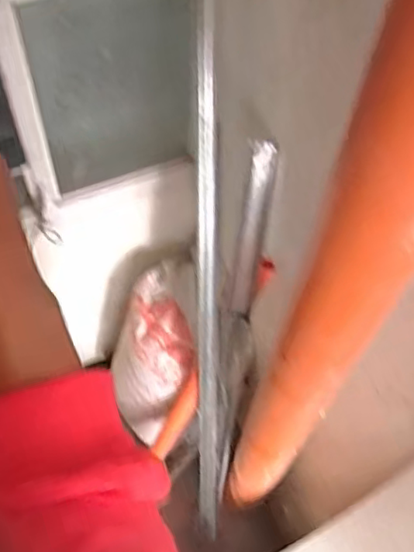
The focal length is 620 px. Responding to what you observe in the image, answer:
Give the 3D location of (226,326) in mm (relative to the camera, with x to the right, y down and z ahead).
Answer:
(39, 100, 1216)

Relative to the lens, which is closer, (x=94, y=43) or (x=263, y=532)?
(x=94, y=43)

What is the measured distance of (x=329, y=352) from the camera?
72.2 cm

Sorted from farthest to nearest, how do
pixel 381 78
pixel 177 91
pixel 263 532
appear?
pixel 263 532
pixel 177 91
pixel 381 78

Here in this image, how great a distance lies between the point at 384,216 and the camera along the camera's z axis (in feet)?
1.588

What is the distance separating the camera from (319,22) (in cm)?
78.7

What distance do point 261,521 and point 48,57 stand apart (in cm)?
123.7

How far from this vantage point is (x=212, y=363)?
4.161ft

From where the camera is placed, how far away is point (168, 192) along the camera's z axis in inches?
53.75

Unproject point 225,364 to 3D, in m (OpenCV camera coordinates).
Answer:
(0.039, 0.181, 1.249)

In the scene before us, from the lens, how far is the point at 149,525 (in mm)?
270

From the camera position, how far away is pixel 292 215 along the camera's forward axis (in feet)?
3.403

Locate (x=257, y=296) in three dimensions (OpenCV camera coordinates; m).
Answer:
(0.097, 0.040, 1.184)

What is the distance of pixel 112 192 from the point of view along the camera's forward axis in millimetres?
1271

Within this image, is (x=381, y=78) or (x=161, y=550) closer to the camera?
(x=161, y=550)

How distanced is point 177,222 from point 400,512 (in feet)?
2.632

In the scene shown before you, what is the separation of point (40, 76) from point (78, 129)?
0.167 m

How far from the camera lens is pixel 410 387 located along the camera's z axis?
2.653 ft

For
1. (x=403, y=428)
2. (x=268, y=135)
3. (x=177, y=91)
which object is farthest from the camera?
(x=177, y=91)

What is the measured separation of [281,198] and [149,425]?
0.786 meters

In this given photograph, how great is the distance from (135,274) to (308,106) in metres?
0.743

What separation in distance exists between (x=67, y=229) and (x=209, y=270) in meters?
0.336

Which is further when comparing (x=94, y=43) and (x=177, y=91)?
(x=177, y=91)
